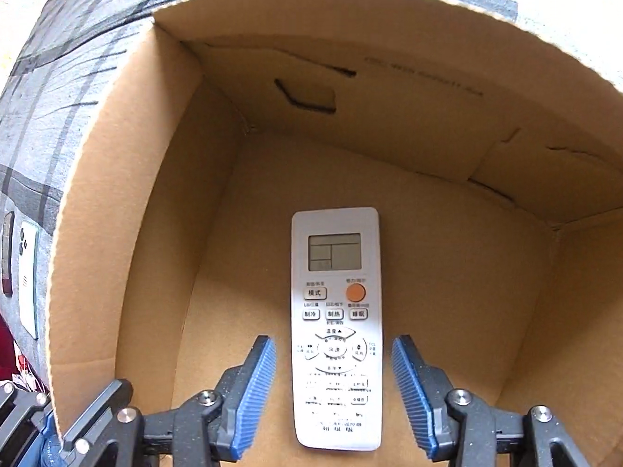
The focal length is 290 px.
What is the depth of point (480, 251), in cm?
14.8
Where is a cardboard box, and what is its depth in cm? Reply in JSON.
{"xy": [539, 229], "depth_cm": 14.1}
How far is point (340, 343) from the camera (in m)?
0.142
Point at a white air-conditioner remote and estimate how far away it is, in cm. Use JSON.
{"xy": [336, 286], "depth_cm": 14.7}
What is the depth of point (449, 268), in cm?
15.2
